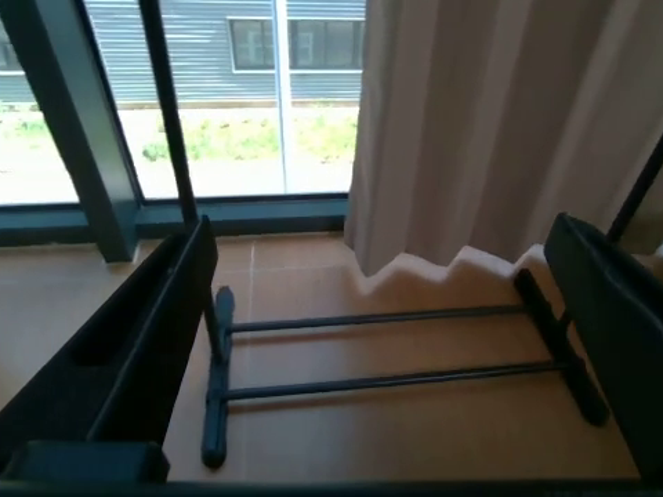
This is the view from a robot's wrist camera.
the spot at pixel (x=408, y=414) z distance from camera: 36.2 inches
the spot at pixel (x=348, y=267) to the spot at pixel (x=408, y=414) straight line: 17.2 inches
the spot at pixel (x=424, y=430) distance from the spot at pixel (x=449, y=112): 25.4 inches
